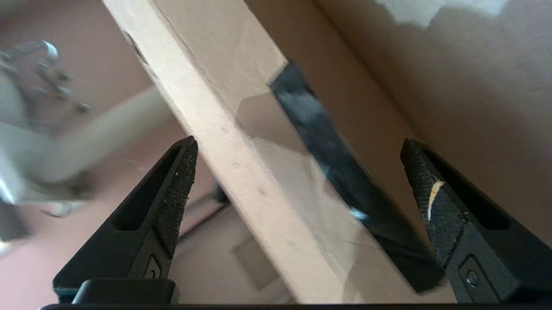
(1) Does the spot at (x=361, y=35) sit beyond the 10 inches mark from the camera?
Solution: No.
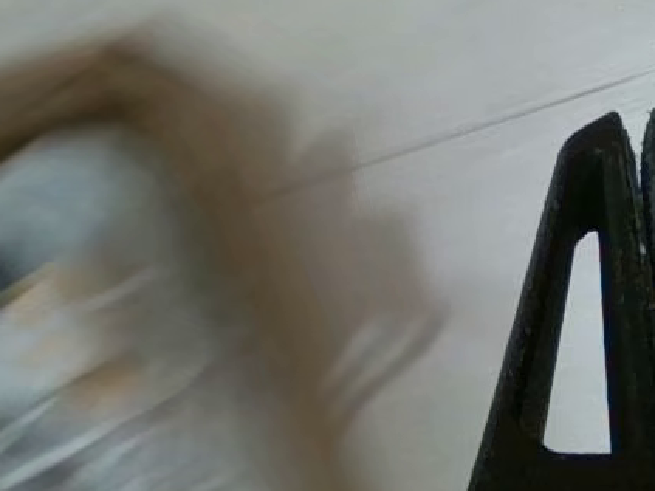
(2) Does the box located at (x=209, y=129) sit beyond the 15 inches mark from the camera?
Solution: Yes.
